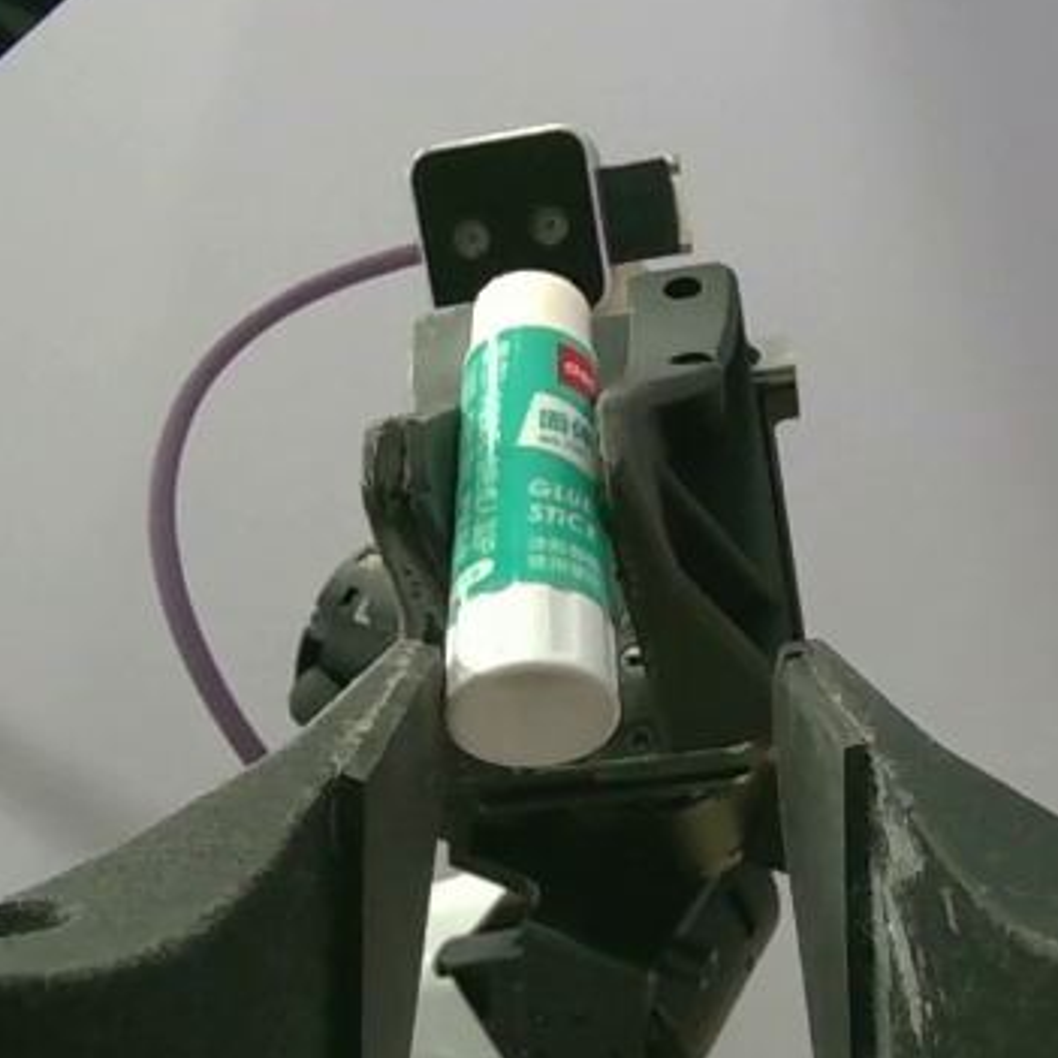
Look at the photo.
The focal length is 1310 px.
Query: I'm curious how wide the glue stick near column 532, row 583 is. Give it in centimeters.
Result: 1.7 cm
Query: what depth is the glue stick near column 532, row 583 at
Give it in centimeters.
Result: 14.7 cm
